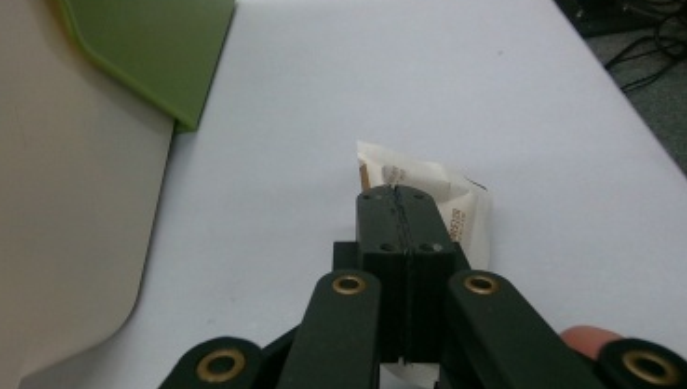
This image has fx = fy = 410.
In this picture, how far from the camera is the spot at (153, 28) (centimetres)? Answer: approximately 16.6cm
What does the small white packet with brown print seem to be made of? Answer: Paper
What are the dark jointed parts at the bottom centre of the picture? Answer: Gripper jaws
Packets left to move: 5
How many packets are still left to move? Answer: There are 5 packets left to move.
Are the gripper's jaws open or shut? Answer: Shut
Compute the depth of the spot at (47, 203) in camera coordinates. [centimetres] Answer: approximately 11.5cm
